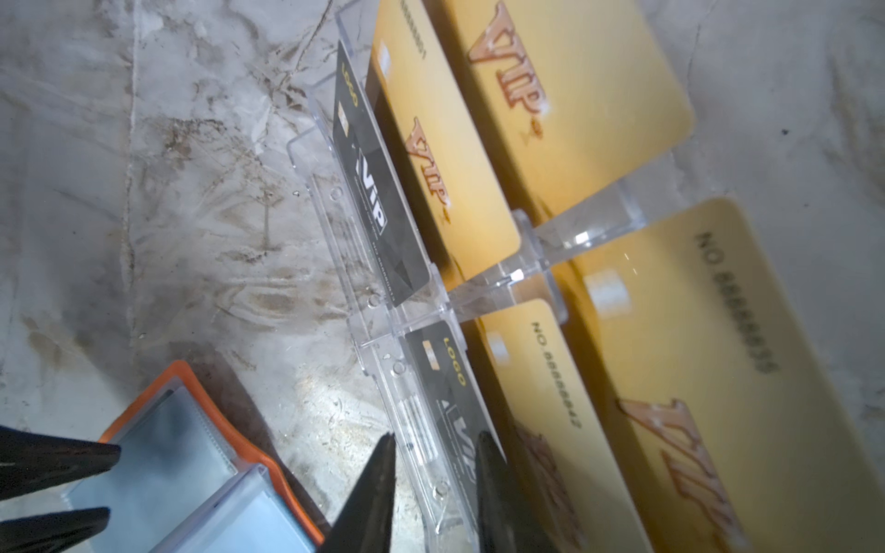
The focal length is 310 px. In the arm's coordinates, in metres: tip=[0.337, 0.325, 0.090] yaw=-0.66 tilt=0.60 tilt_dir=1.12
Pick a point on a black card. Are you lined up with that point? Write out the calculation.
Black card: at (450, 397)
Where the gripper would land if it went straight down: (443, 422)
Offset right in the picture ≈ 0.004 m
Offset up in the picture ≈ 0.011 m
Picture right, in the arm's axes = (cos(yaw), sin(yaw)) = (cos(-0.66), sin(-0.66)) = (0.790, -0.613)
Picture up, in the arm's axes = (-sin(yaw), cos(yaw)) = (0.613, 0.790)
Move = offset right × picture right + offset up × picture up = 0.004 × (0.790, -0.613) + 0.011 × (0.613, 0.790) = (0.010, 0.006) m
Goal = tip + move = (0.337, 0.325) + (0.010, 0.006) = (0.347, 0.331) m
Distance to move = √(0.010² + 0.006²) = 0.012 m
Lined up (within 0.02 m)? 0.012 < 0.02, so yes
